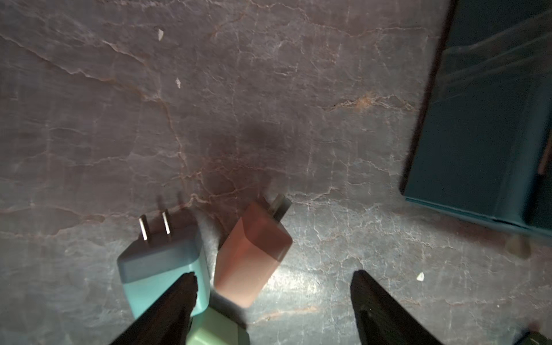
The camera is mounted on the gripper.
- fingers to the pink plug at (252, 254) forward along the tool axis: 1.4 cm
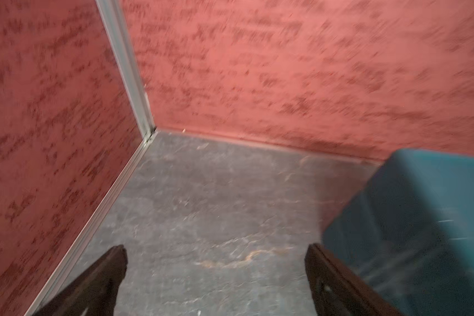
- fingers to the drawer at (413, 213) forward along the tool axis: 7.5 cm
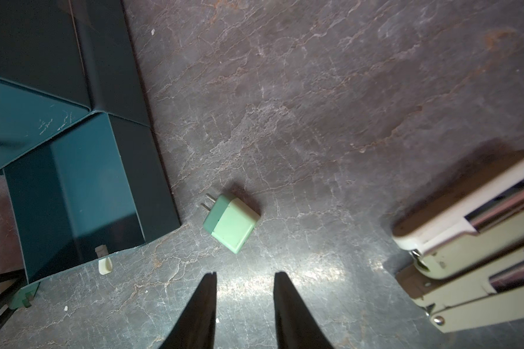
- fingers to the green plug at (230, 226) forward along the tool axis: 9.0 cm
